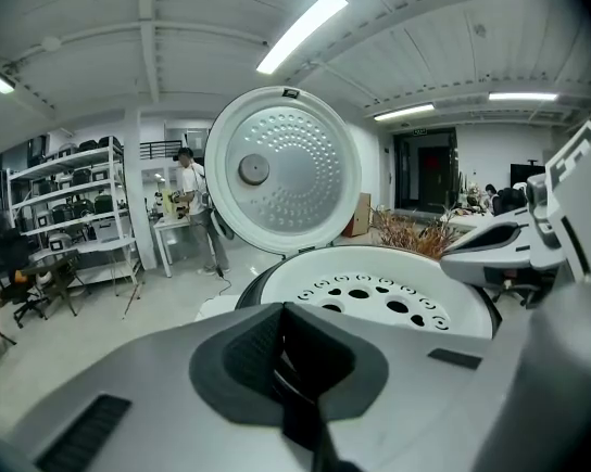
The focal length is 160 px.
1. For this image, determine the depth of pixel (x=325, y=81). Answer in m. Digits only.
2.035
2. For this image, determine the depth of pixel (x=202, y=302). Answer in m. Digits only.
1.544
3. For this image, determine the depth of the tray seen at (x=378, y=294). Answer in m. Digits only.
0.167
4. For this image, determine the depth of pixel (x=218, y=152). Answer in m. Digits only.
0.178
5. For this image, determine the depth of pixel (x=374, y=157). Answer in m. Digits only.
3.588
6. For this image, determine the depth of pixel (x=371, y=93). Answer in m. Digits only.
2.342
